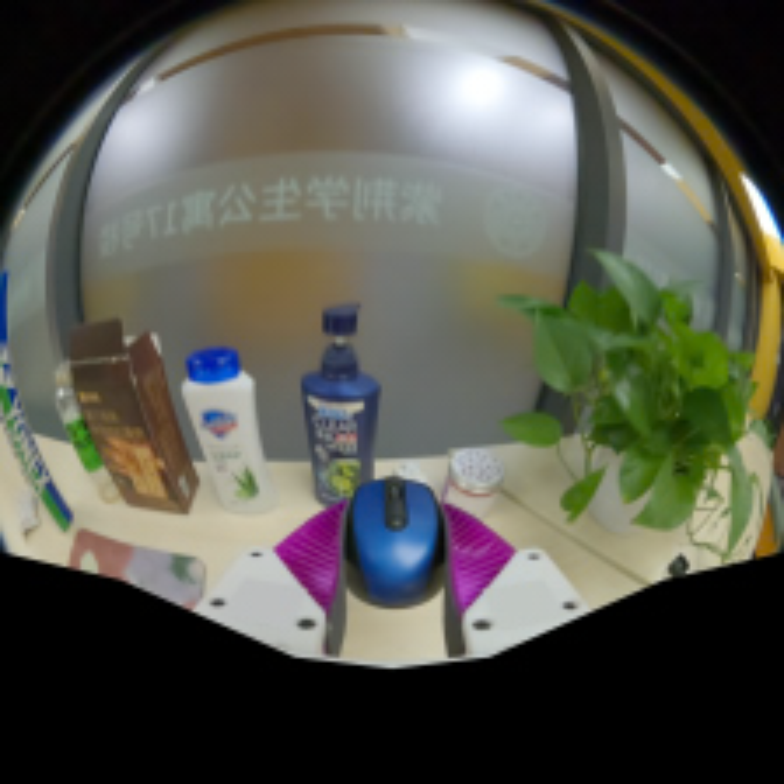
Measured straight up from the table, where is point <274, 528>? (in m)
Around 0.000 m
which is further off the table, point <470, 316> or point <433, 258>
Point <433, 258>
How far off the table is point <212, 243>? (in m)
Around 0.307 m
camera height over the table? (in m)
Around 0.307 m
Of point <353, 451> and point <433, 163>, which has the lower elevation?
Point <353, 451>
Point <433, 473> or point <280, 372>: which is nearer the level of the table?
Point <433, 473>
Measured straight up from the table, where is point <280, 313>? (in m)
Around 0.192 m
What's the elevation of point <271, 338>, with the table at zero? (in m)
Around 0.154 m
